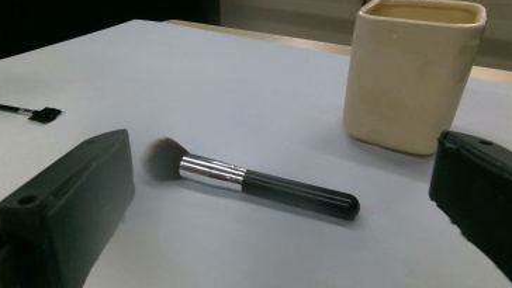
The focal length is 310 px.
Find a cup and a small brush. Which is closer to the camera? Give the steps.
Cup: pixel (418, 35), depth ≈ 20.1 cm
Small brush: pixel (170, 165), depth ≈ 23.0 cm
Depths: 20.1 < 23.0
Closer: cup
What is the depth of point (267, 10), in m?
1.67
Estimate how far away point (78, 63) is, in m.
0.46
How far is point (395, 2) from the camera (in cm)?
26.6
